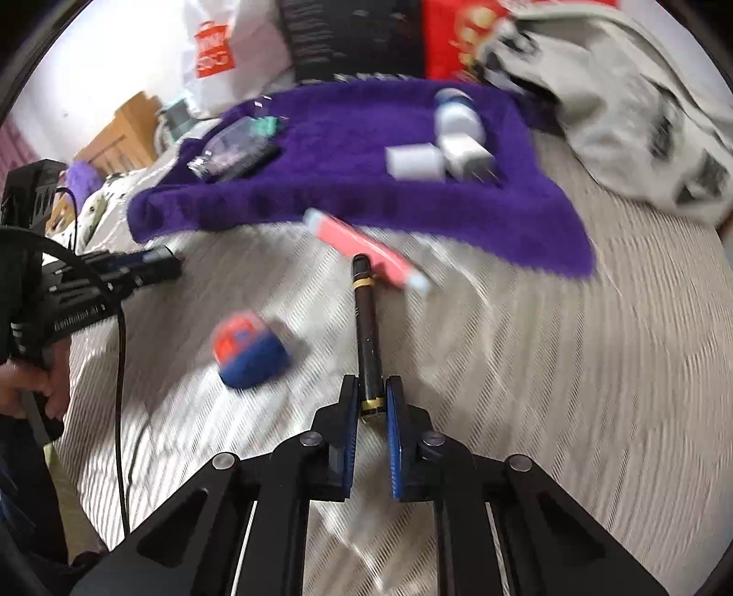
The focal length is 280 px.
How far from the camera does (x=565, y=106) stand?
150 mm

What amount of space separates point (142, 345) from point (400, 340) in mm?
186

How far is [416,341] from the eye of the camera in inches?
5.38

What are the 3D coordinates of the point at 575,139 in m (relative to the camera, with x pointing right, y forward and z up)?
(0.191, 0.176, 0.162)

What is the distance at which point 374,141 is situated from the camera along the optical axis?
8.64 inches

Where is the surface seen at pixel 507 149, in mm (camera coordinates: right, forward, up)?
(108, 180, 130)

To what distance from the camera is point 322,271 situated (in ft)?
0.537

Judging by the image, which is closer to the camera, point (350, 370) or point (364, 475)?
point (364, 475)

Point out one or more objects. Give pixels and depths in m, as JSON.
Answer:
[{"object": "pink tube", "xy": [367, 248], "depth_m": 0.151}, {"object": "blue lid", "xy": [250, 351], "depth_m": 0.124}]

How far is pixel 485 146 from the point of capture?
0.202m

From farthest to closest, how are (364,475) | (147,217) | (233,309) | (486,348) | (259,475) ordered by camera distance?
(147,217) → (233,309) → (486,348) → (364,475) → (259,475)

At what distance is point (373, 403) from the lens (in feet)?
0.362

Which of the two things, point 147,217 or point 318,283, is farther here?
point 147,217

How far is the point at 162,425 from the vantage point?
12.8 cm

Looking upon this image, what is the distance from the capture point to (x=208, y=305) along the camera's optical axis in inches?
6.48

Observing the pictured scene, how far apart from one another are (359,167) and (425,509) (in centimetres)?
22.7

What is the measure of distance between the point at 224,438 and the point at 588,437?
0.613ft

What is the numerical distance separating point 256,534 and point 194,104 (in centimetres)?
59.9
